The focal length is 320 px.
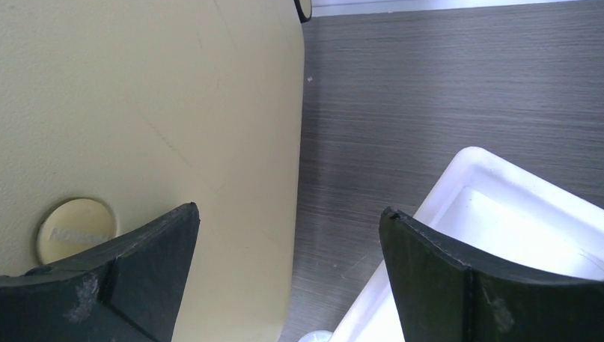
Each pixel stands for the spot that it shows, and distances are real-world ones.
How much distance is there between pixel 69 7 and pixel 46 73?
0.02 meters

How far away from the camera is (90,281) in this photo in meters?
0.07

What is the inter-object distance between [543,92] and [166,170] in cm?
43.0

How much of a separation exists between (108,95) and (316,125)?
1.276 ft

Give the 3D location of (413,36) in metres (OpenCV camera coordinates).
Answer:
(0.155, -0.188, 0.454)

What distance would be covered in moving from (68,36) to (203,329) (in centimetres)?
15.1

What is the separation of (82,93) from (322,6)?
0.49m

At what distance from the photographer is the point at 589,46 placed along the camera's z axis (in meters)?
0.37

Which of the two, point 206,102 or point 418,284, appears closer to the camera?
point 418,284

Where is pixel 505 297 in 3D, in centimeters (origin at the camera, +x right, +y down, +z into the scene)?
(3.9, 2.4, 6.2)

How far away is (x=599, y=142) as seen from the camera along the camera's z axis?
35.5 cm

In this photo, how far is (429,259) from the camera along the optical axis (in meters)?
0.10

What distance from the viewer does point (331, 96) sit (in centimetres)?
48.6

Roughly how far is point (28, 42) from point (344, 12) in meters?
0.48

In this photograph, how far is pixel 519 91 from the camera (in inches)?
15.49

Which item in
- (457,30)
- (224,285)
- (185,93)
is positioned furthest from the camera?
(457,30)

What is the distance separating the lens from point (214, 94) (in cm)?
17.6

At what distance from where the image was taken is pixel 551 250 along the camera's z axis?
192 millimetres

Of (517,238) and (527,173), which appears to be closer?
(527,173)

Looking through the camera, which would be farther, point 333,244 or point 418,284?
point 333,244

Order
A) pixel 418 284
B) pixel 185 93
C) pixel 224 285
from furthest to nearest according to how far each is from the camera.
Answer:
pixel 224 285 → pixel 185 93 → pixel 418 284

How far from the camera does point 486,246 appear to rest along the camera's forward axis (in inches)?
8.10

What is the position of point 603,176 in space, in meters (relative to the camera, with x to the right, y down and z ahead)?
(0.321, 0.006, 0.349)
